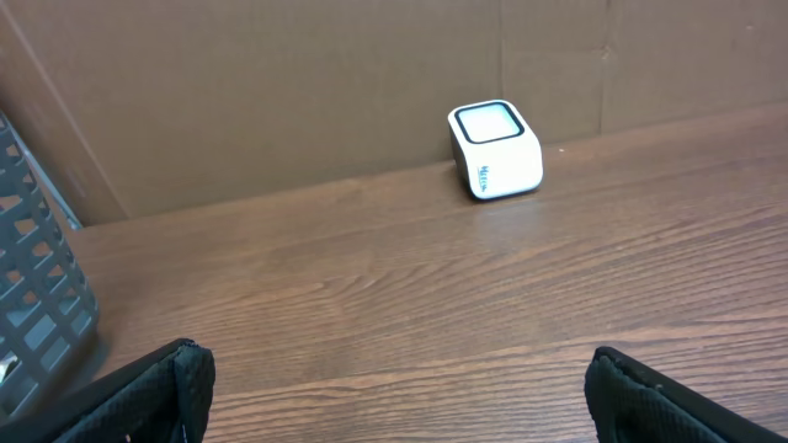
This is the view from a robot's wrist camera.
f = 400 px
The distance from the fingertips to the grey basket at <31, 340> is 0.323 metres.
